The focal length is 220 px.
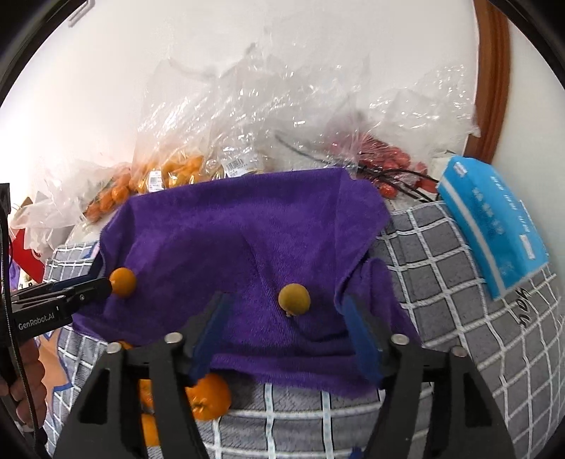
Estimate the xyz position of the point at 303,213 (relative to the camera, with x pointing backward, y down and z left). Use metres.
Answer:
(-0.244, -0.030, -0.019)

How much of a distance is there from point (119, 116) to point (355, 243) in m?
0.494

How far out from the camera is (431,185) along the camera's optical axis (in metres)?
0.245

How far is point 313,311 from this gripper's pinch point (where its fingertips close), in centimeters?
5.0

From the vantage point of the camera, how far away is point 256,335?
164mm

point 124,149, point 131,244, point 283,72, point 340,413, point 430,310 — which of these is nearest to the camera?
point 340,413

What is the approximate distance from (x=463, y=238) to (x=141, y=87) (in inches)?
21.46

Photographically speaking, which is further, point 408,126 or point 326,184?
point 408,126

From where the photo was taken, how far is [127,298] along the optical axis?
0.197 metres

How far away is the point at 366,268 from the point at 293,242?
8.5cm

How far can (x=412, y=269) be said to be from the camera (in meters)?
0.183

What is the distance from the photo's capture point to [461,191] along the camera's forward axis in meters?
0.177

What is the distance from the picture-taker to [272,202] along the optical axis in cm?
25.7

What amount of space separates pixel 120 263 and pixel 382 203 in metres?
0.331

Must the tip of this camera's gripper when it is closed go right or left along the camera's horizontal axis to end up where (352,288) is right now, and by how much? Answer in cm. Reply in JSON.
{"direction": "right", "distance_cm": 4.8}

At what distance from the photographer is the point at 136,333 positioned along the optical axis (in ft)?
0.557

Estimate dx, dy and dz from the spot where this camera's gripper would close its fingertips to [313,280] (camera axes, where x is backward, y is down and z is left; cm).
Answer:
(-6.0, -0.2, -2.2)

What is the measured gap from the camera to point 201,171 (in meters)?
0.299

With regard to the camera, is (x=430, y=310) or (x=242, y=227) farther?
(x=242, y=227)

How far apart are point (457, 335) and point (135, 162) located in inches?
20.09

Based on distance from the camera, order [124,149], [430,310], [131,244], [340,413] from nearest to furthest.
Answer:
1. [340,413]
2. [430,310]
3. [131,244]
4. [124,149]

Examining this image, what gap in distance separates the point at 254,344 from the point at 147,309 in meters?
0.124

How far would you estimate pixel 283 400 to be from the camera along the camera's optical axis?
12.8cm

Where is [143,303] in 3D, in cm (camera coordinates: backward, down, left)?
(-19.2, 6.9, 15.5)

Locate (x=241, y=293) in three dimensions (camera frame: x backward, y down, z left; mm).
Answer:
(-191, 48, 41)

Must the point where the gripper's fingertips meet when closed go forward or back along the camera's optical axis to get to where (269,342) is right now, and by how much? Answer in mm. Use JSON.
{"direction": "forward", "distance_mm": 30}
